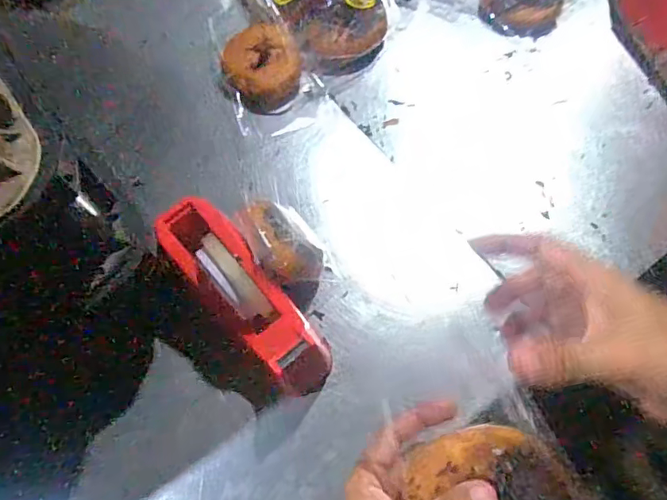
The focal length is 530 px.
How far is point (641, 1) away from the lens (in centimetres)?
61.7

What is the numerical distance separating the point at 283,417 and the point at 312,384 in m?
0.04

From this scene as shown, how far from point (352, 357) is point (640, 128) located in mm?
415

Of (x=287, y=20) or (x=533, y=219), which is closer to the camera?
(x=533, y=219)

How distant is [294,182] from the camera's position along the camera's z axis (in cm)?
59.9

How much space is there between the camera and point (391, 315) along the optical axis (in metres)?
0.54

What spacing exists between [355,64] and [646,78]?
341mm

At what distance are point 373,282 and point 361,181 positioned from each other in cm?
12.5

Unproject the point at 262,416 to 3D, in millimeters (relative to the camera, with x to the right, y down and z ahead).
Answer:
(-68, 159, 504)

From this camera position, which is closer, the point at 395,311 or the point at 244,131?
the point at 395,311

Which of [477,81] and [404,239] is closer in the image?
[404,239]

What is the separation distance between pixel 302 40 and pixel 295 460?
477 millimetres

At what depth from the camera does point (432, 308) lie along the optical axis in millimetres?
542

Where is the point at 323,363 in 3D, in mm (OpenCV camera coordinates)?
(-10, 113, 520)

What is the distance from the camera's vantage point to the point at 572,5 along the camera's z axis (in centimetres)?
66.3

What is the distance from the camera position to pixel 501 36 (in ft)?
2.15

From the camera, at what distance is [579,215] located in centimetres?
57.4

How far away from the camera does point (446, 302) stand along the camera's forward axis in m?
0.54

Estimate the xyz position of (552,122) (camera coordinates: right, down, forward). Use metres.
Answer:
(0.255, -0.149, 0.614)

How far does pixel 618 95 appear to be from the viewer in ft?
2.00

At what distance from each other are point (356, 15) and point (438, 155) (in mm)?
205
